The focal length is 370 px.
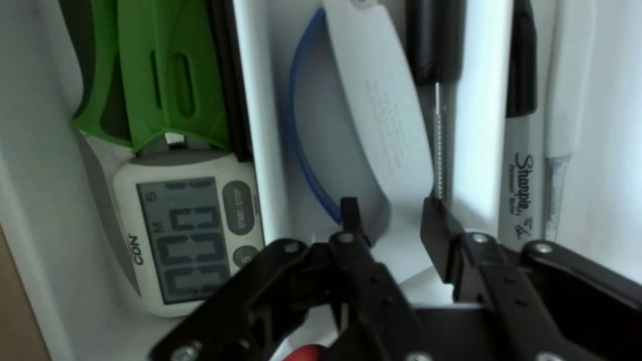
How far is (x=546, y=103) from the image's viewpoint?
0.182 m

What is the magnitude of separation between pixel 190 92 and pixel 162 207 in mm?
53

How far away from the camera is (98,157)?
167 mm

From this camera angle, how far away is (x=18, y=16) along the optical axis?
5.51 inches

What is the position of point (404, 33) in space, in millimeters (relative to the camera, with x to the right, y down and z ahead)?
(35, -65, 161)

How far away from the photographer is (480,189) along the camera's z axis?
0.512 ft

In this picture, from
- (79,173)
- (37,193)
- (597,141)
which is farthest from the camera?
(597,141)

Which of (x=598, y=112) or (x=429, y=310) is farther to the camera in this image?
(x=598, y=112)

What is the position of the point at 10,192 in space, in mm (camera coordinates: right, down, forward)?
(-113, 4, 133)

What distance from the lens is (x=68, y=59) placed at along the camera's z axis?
0.506ft

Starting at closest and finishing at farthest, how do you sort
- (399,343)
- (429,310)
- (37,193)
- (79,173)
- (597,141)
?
(399,343) → (429,310) → (37,193) → (79,173) → (597,141)

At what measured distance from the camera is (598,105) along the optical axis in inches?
7.18

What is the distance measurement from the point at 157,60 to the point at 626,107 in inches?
8.62

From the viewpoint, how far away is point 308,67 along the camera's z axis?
6.55 inches

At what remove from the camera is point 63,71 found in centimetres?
15.5

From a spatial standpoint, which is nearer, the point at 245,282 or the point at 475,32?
the point at 245,282

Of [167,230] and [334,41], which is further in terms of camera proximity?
[167,230]

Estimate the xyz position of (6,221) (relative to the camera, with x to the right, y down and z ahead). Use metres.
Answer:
(-0.116, 0.015, 0.135)

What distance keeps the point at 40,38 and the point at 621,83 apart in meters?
0.261

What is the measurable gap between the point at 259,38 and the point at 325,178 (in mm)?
75

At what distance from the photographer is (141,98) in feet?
0.516

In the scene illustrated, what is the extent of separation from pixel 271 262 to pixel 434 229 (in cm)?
7.6

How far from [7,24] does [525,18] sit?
0.665 ft
